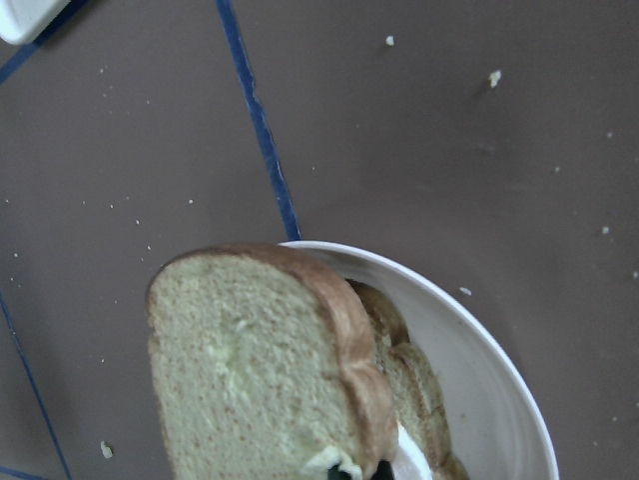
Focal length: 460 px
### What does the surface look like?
It is a dark grey-brown surface with blue lines and scattered crumbs.

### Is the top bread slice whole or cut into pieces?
The part of the top bread slice in view looks like one uncut piece.

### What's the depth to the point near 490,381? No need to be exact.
21 cm

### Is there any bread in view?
Yes, there is.

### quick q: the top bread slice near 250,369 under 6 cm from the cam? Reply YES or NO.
NO

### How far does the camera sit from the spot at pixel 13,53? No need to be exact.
35 cm

